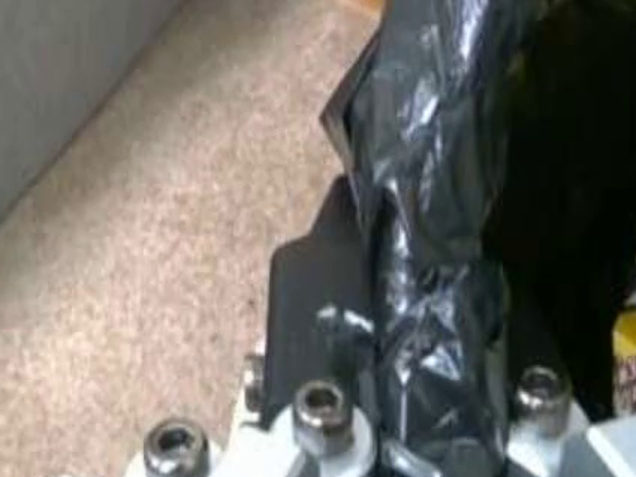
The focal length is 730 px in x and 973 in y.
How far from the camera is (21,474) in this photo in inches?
19.40

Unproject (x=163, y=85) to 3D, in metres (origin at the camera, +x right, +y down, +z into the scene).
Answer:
(-0.150, -0.111, 0.699)

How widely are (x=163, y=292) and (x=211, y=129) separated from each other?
5.73 inches

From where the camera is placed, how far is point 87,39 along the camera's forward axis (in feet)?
2.065

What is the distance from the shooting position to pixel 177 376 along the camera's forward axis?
20.77 inches

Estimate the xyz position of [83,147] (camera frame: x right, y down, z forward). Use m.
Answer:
(-0.217, -0.063, 0.660)

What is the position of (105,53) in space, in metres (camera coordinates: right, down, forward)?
(-0.197, -0.128, 0.660)

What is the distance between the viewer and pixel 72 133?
65.9cm

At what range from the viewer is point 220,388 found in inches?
20.56

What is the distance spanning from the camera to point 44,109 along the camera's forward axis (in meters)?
0.612

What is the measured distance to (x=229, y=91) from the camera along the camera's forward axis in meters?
0.690

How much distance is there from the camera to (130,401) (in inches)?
20.43

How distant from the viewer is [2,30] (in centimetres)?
53.5
